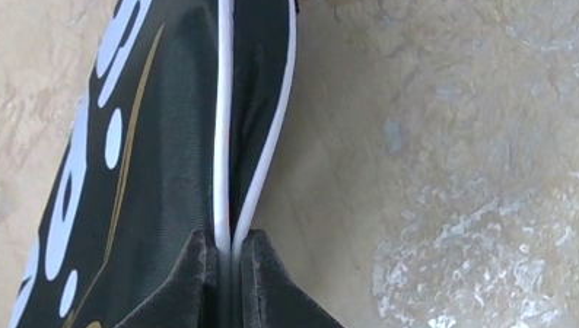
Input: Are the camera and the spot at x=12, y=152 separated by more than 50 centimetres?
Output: no
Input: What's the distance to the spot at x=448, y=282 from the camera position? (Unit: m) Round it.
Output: 0.31
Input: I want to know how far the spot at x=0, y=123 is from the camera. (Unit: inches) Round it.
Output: 15
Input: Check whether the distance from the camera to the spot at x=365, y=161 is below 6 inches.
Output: no
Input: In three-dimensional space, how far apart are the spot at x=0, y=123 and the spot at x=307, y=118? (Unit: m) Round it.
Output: 0.20
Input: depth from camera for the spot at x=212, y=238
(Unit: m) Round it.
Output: 0.13
